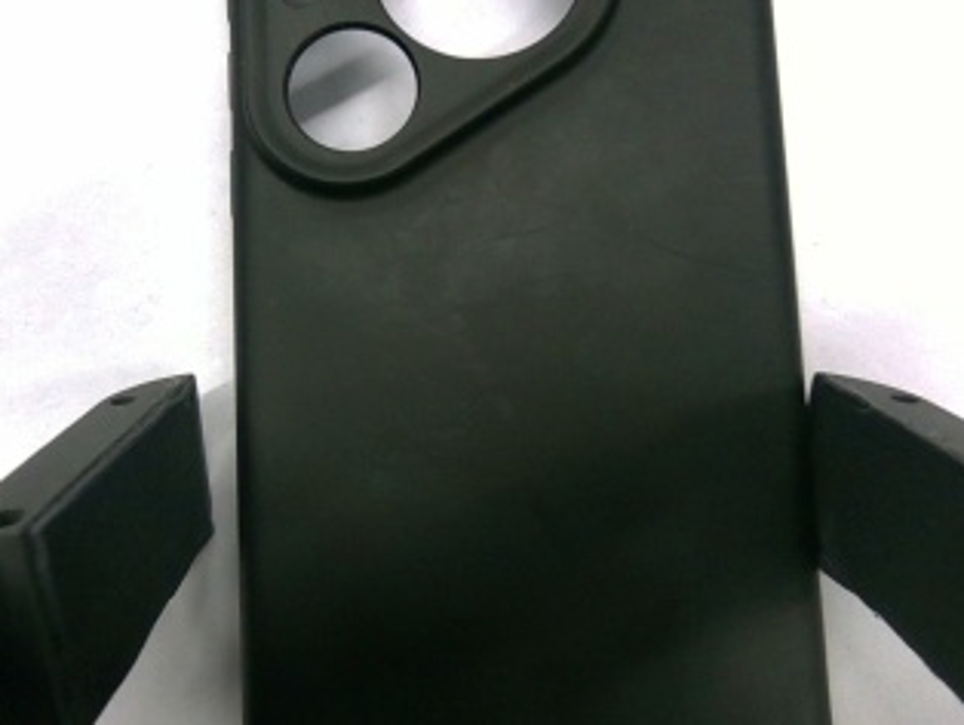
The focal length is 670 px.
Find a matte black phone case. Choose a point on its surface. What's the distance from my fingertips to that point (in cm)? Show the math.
Where the fingertips would meet: at (505, 394), depth ≈ 11.2 cm
Matte black phone case: at (529, 554), depth ≈ 8.1 cm
Ahead = object depth − fingertip depth = 8.1 − 11.2 = -3.1 cm
Right of the fingertips ≈ 0.0 cm
Down from the fingertips ≈ 1.8 cm
Distance = √(ahead² + right² + down²) = √((-3.1)² + 0.0² + 1.8²) = 3.6 cm
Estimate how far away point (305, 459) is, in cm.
8.2
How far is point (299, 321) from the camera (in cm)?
8.3
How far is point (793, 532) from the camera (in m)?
0.083
